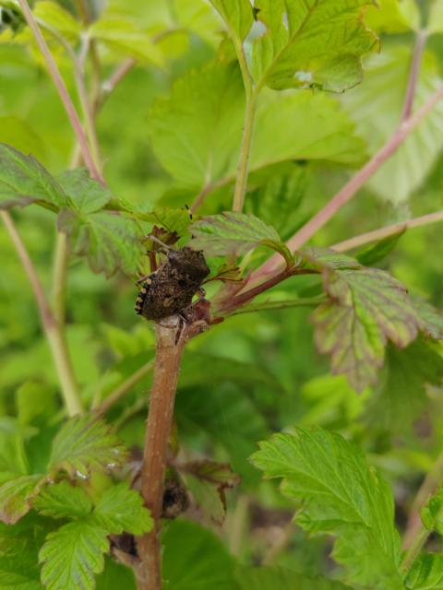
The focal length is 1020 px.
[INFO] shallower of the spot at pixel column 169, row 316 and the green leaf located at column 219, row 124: the spot at pixel column 169, row 316
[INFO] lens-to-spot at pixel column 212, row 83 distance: 26.1 cm
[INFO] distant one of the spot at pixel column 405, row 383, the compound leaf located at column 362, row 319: the spot at pixel column 405, row 383
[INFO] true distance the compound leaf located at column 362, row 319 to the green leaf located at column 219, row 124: 9.0 cm
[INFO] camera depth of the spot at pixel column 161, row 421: 21.7 cm
